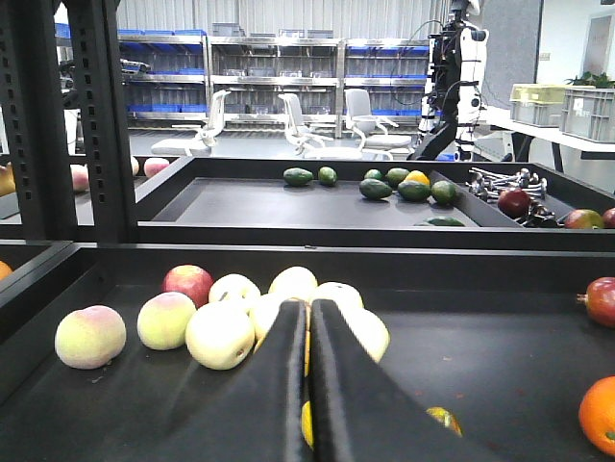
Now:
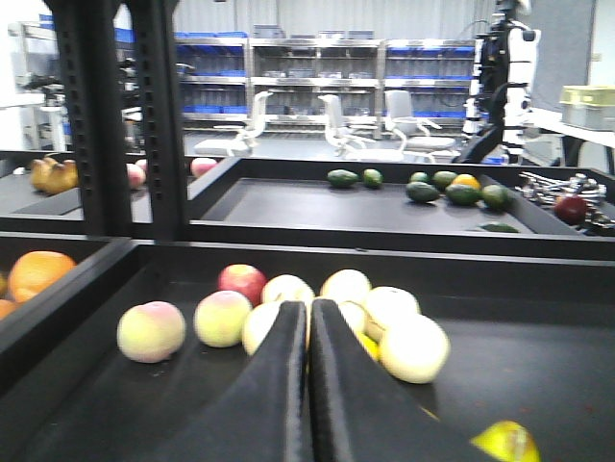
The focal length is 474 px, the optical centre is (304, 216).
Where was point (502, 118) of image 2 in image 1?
[455, 116]
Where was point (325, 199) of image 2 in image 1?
[280, 198]
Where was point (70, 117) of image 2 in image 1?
[6, 118]
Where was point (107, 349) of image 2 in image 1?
[43, 357]
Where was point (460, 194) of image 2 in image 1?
[411, 190]
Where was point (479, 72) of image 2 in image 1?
[431, 71]
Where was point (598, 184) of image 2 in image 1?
[541, 178]
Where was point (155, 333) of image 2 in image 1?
[94, 338]
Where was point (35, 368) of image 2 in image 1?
out of view
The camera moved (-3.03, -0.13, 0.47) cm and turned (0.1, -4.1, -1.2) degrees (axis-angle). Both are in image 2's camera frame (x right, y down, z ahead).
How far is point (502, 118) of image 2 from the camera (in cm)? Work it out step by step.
In image 1: (455, 116)
Lens distortion: small
Corrected for the turn = (455, 116) rotated by (-0.1, 4.1, 1.2) degrees = (495, 118)
Shift in x = 495 - 502 = -7 px, too small to triangulate
Depth by eye ≈ 231.0 cm
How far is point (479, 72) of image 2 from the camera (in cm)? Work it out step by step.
In image 1: (431, 71)
Lens distortion: small
Corrected for the turn = (431, 71) rotated by (-0.1, 4.1, 1.2) degrees = (471, 72)
Shift in x = 471 - 479 = -8 px, too small to triangulate
Depth by eye ≈ 244.5 cm
